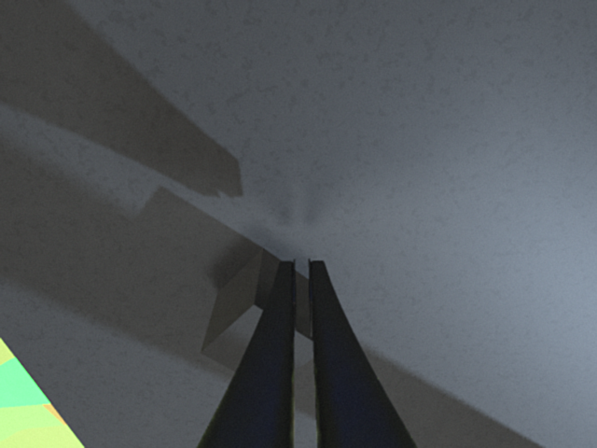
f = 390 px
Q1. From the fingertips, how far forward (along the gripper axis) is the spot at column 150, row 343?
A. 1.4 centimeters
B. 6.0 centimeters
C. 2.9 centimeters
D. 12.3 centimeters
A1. C

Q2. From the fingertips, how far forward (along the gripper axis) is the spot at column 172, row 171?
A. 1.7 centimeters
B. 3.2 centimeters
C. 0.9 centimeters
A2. B

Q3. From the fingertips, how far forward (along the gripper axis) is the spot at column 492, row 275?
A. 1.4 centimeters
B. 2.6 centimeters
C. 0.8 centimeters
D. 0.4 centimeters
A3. B

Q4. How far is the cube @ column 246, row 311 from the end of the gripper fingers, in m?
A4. 0.025 meters.

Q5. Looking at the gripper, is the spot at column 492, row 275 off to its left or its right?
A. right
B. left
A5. A

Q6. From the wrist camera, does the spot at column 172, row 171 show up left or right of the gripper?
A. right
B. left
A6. B

